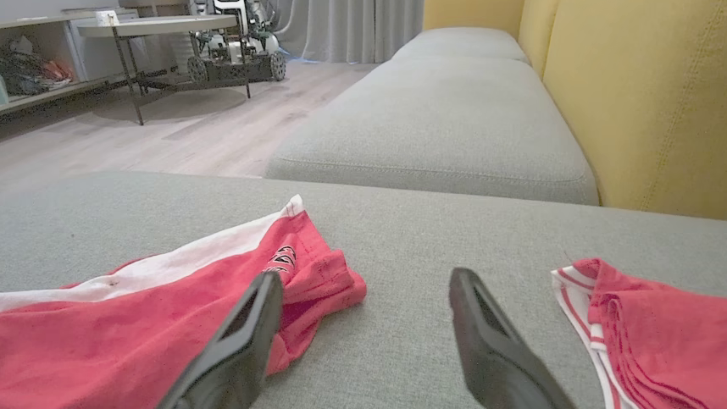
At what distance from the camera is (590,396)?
22.9 centimetres

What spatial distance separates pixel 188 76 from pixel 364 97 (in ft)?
6.52

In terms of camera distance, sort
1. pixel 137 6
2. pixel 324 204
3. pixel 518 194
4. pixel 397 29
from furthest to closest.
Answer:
1. pixel 397 29
2. pixel 137 6
3. pixel 518 194
4. pixel 324 204

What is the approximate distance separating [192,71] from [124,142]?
0.95 metres

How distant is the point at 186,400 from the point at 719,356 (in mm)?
279

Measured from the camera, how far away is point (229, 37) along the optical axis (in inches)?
99.85

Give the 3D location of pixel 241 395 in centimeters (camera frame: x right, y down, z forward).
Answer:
(-2.4, 3.8, 8.1)

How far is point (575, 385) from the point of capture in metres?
0.23

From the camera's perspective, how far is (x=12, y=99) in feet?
5.97

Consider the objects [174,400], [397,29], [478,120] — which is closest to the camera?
[174,400]

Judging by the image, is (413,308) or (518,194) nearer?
(413,308)

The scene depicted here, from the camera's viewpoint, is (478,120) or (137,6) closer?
(478,120)

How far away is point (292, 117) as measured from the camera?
6.592ft

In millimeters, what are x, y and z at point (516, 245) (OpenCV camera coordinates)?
(133, 35, 363)

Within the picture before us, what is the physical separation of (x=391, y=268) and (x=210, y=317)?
5.72 inches

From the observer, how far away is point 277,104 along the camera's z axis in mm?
2228

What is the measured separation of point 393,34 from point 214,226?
3115 millimetres

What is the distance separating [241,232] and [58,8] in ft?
9.04

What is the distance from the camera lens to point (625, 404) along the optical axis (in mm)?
220

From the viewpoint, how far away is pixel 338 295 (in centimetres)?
28.2

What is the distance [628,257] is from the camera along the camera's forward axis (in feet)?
1.15

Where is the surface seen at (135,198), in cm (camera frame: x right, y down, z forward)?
(-26.7, -0.7, 48.4)

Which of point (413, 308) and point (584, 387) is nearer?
point (584, 387)
